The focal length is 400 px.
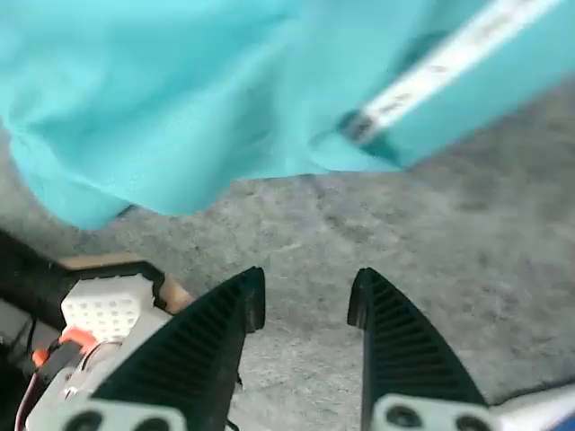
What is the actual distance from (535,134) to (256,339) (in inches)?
7.35

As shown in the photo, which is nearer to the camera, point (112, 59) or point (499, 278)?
point (112, 59)

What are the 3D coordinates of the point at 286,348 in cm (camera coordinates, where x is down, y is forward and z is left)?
(8.3, 25.3, 0.6)

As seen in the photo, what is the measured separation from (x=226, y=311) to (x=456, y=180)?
10.2 centimetres

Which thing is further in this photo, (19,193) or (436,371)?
(19,193)

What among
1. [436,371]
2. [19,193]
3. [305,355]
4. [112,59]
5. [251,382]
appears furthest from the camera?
[251,382]

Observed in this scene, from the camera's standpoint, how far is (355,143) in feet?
0.487

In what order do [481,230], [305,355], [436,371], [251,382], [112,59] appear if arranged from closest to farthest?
[436,371]
[112,59]
[481,230]
[305,355]
[251,382]

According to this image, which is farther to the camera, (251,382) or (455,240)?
(251,382)

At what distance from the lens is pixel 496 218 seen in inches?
6.47

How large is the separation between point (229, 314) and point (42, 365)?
0.219m

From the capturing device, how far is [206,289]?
8.99 inches

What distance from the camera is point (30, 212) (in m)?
0.219

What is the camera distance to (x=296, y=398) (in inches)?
11.48

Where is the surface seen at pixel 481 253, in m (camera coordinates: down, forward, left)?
(0.016, 0.177, -0.081)

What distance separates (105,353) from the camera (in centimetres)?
24.1

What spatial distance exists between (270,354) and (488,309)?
0.133 metres

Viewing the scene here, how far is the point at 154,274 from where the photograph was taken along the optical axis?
231mm

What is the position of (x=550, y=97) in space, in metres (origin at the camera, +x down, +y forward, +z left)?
(-0.039, 0.132, -0.083)

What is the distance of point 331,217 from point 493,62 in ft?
0.282

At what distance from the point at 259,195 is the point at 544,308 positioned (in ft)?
0.469

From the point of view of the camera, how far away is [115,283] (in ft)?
0.760

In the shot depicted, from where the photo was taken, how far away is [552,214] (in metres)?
0.158
